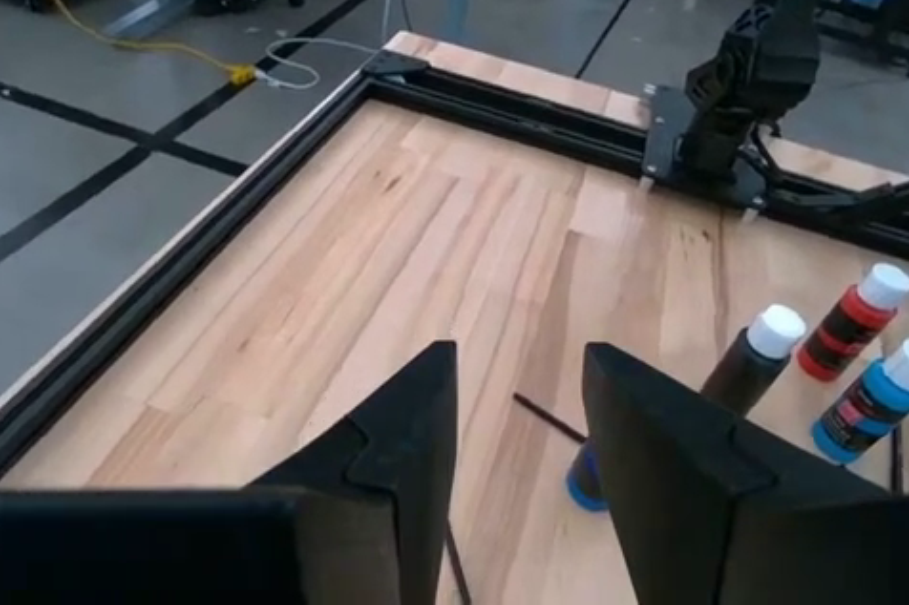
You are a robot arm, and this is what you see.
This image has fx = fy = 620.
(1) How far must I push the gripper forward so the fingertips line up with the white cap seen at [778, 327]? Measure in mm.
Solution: 238
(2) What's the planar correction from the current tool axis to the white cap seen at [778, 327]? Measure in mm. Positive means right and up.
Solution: (175, -104)
